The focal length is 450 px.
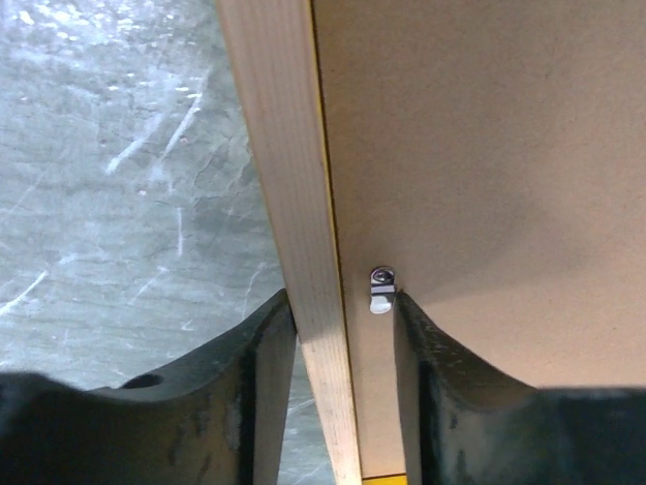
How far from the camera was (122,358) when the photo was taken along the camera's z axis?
185 millimetres

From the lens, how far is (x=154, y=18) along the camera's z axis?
9.3cm

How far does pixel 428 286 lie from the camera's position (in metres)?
0.151

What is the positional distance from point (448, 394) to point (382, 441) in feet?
0.629

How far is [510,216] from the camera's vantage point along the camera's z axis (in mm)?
130

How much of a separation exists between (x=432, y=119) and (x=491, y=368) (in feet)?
0.197

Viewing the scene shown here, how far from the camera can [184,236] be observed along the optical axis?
0.137 m

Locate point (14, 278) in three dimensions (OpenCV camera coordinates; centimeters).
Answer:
(-9.6, 1.1, 14.8)

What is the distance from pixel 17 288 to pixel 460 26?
0.500 feet

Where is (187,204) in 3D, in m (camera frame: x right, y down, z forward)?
(-0.037, -0.011, 0.128)

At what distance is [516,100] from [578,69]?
0.015m

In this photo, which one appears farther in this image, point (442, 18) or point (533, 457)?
point (442, 18)

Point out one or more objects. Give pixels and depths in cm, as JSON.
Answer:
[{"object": "small metal clip", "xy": [381, 288], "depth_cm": 14.8}]

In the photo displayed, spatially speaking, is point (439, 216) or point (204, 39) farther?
point (439, 216)

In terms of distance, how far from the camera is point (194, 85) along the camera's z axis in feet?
0.339

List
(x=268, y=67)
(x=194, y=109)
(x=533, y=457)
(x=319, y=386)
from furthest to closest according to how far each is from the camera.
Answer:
(x=319, y=386), (x=194, y=109), (x=268, y=67), (x=533, y=457)

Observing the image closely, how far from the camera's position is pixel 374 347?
17.5 centimetres

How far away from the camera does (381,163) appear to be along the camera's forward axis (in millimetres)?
116
